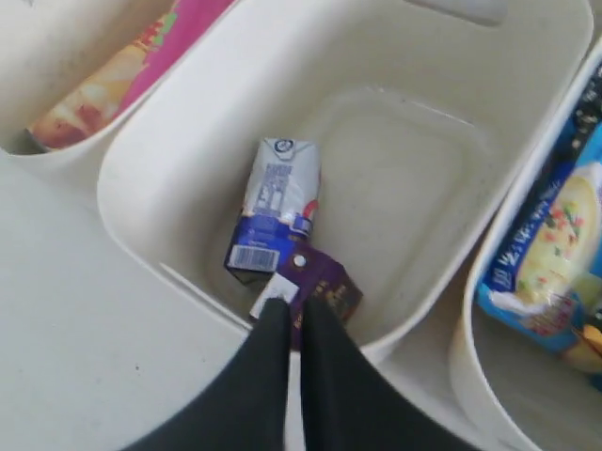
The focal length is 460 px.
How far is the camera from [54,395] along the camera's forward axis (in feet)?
1.09

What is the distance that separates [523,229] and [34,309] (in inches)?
13.89

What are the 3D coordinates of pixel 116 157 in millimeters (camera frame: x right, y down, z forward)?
(-93, -24, 236)

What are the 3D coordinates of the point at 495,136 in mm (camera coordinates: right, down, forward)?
(146, -51, 348)

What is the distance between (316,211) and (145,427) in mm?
190

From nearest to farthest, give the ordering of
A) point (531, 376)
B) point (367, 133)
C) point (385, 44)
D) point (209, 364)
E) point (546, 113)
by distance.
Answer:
point (546, 113)
point (531, 376)
point (209, 364)
point (385, 44)
point (367, 133)

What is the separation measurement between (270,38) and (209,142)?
0.08m

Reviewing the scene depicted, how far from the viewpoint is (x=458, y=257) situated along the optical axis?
0.18m

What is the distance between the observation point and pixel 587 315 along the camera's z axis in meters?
0.21

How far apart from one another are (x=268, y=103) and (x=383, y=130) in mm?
102

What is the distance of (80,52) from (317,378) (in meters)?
0.40

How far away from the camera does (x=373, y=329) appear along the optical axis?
31.1cm

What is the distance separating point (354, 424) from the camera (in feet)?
0.21

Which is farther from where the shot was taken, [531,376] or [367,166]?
[367,166]

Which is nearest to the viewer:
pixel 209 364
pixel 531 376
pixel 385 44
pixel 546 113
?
pixel 546 113

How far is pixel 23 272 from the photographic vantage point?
384 millimetres

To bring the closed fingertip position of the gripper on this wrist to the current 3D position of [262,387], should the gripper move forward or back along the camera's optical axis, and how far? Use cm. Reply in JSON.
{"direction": "back", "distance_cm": 4.5}

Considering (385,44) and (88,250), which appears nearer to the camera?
(385,44)

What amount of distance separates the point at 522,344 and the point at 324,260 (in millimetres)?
138

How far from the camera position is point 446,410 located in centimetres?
28.4

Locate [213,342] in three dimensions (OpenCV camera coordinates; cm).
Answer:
(-6.1, 9.7, 32.9)

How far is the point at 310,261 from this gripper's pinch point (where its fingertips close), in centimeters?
14.3

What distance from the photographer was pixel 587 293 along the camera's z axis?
0.21m

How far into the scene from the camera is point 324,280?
26.3 centimetres

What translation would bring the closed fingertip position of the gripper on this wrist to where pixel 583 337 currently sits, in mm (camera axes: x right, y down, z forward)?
(121, 24, 78)

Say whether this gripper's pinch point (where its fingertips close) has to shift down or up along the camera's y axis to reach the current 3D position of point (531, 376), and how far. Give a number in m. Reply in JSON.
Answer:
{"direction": "down", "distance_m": 0.071}

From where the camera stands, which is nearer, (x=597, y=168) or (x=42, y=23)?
(x=597, y=168)
